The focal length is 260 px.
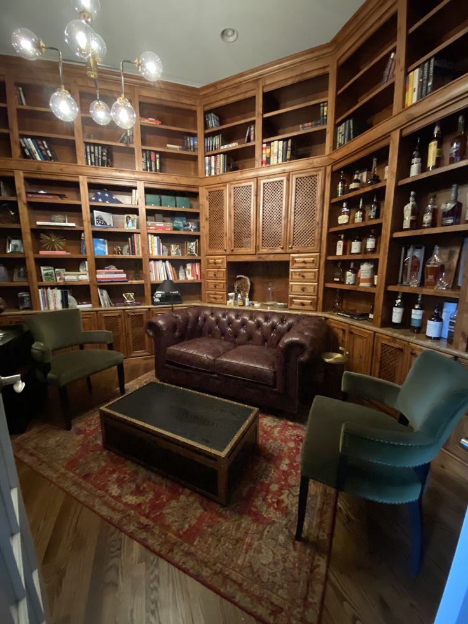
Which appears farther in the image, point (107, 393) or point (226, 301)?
point (226, 301)

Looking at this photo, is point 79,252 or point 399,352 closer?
point 399,352

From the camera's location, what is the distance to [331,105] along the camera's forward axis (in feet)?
8.30

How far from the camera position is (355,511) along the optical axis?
1.36 meters

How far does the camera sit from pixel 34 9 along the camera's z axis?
2068mm

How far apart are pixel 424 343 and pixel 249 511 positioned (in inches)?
62.8

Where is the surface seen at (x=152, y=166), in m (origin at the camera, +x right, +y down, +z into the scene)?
(-1.05, -1.86, 3.27)

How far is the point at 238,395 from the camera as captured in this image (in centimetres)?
231

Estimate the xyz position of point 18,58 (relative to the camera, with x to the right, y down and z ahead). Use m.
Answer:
(-2.25, -2.64, 2.66)

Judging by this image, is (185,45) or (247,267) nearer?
(185,45)

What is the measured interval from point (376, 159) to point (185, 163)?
239 cm

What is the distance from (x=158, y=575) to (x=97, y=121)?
8.77 ft

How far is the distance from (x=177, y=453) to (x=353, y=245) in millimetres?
2390

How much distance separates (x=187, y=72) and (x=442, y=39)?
238 centimetres

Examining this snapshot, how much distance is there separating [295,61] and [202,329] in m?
2.98

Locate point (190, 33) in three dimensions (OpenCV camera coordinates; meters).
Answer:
(-0.39, -2.50, 2.30)

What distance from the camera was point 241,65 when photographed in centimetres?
272

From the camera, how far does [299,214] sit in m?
2.89

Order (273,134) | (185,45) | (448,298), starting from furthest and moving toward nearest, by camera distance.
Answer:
(273,134)
(185,45)
(448,298)

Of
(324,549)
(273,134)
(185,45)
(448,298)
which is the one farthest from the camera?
(273,134)

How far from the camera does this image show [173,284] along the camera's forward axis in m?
3.22

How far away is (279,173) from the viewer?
2910mm

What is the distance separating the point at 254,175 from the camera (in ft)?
9.93
